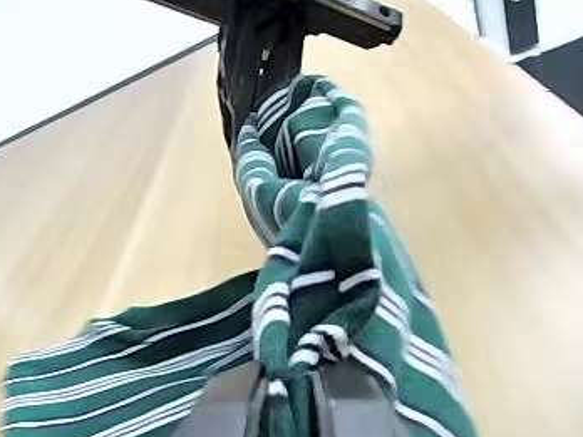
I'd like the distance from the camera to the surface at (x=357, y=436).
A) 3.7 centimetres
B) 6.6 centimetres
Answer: B)
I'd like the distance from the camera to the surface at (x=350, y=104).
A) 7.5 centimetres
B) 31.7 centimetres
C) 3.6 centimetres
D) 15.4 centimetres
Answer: D)
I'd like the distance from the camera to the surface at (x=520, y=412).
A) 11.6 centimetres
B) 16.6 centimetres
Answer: B)
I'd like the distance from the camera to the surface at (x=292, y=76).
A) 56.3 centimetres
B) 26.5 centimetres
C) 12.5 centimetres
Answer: B)
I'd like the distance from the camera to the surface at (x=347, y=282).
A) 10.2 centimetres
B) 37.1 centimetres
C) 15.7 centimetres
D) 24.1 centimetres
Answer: A)
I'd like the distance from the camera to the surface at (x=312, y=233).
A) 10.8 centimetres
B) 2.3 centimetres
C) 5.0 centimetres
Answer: A)
